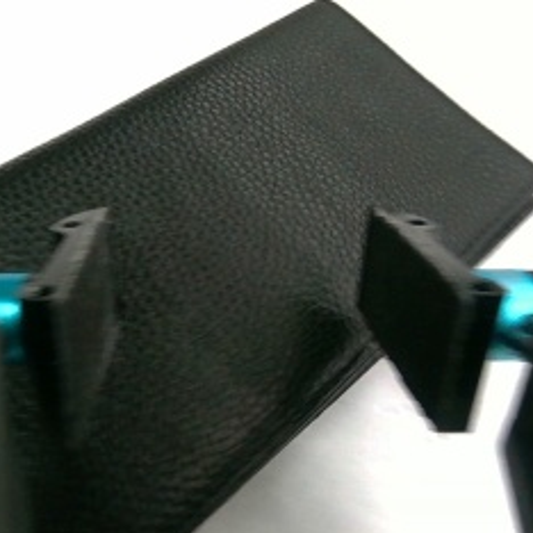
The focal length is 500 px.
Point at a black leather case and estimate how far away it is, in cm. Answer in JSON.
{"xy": [238, 165], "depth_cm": 12.2}
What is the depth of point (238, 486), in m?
0.095
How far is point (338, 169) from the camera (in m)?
0.125
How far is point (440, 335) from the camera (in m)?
0.071
